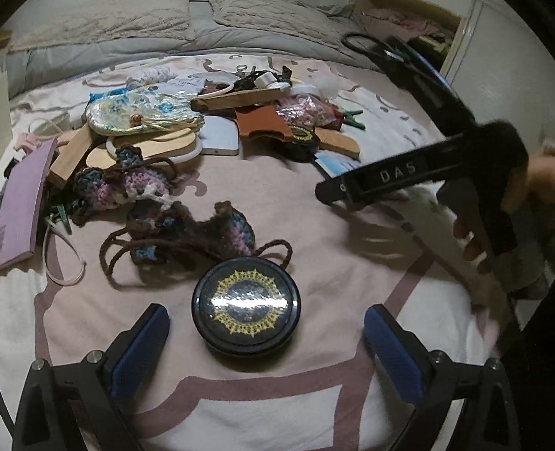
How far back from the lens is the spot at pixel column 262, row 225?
0.149 metres
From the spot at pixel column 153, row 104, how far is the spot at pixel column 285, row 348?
0.244 metres
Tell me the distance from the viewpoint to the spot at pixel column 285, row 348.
0.100 metres
